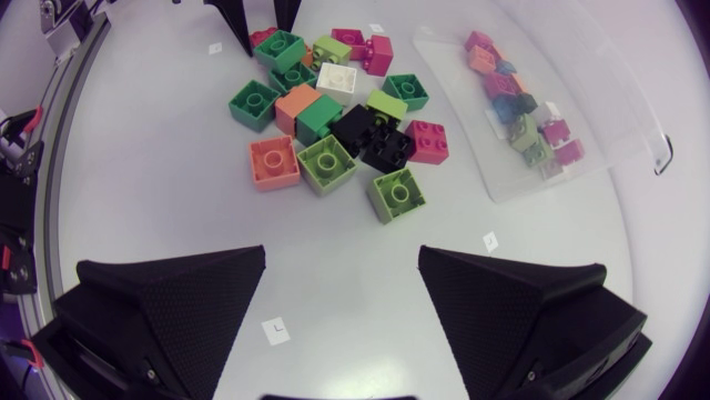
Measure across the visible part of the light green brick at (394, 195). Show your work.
Real span ~ 3.2 cm
Opposite edges: (385, 176), (404, 214)
Apparent span = sqrt((404 - 385)**2 + (214 - 176)**2) = 42 px
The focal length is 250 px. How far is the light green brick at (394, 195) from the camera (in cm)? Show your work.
Depth = focal length * real span / apparent span = 250 * 3.2 / 42 = 19.0 cm
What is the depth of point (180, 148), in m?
0.182
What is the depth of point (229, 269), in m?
0.072
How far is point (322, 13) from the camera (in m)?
0.273
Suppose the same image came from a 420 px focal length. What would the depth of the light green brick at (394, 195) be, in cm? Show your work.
Depth = focal length * real span / apparent span = 420 * 3.2 / 42 = 32.0 cm
